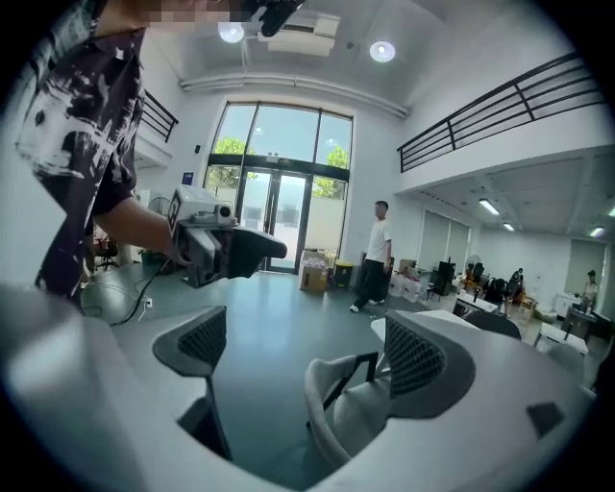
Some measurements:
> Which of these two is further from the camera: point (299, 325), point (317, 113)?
point (317, 113)
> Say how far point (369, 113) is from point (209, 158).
4.50 m
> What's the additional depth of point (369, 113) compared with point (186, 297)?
1.47 m
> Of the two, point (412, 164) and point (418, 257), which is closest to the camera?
point (412, 164)
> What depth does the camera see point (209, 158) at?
2.97 m
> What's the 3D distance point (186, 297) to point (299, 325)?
1.62 m
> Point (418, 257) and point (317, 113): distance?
5.08 m
